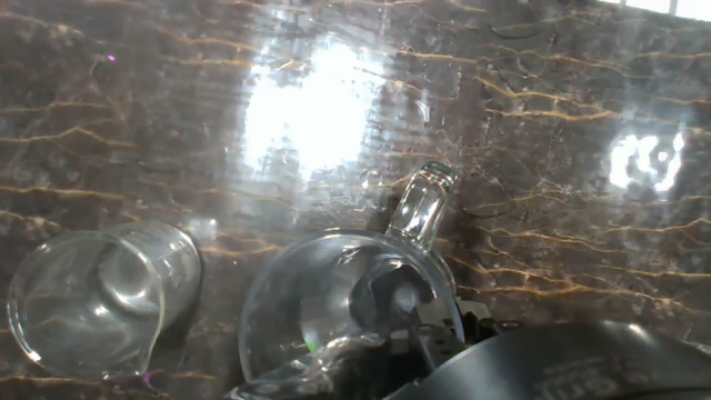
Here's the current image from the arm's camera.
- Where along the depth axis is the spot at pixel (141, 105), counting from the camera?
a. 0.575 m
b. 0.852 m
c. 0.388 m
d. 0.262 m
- c. 0.388 m
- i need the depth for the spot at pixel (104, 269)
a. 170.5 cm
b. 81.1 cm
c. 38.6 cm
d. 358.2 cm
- c. 38.6 cm
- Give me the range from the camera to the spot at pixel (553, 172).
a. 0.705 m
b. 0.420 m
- b. 0.420 m
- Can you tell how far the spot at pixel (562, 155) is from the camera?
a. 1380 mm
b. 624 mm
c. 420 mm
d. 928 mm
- c. 420 mm
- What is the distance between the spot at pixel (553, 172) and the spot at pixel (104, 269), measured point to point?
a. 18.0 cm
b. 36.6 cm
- b. 36.6 cm
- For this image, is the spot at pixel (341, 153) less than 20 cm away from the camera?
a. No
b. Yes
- a. No
